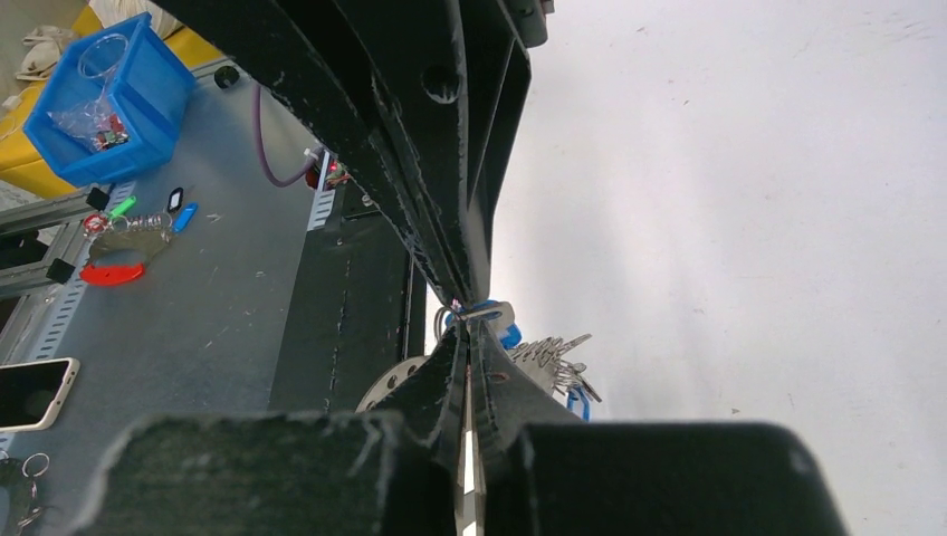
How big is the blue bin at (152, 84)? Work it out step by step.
True size ≈ 24.4 cm
Opposite edges: (43, 157), (179, 60)
Size in the image = sqrt((179 - 43)^2 + (157 - 60)^2) = 167 px
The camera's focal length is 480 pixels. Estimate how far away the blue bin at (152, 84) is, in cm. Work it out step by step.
Depth = focal length * true size / size in the image = 480 * 24.4 / 167 = 70.1 cm
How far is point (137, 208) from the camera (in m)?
0.682
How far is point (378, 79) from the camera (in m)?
0.101
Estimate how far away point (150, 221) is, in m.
0.645
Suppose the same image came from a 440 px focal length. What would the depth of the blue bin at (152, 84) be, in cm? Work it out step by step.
Depth = focal length * true size / size in the image = 440 * 24.4 / 167 = 64.3 cm
